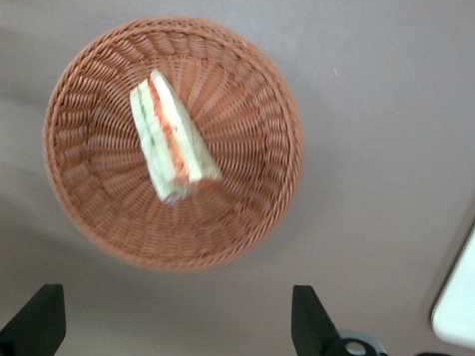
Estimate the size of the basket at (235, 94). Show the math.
True size ~ 28.8 cm
Opposite edges: (45, 144), (302, 144)
Size in the image = 302 - 45 = 257 px
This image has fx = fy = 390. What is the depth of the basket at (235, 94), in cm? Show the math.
Depth = focal length * true size / size in the image = 390 * 28.8 / 257 = 43.7 cm
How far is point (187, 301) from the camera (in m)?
0.550
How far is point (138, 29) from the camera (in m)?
0.400
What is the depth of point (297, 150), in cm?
42.9
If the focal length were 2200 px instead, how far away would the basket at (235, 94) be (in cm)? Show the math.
Depth = focal length * true size / size in the image = 2200 * 28.8 / 257 = 246.5 cm
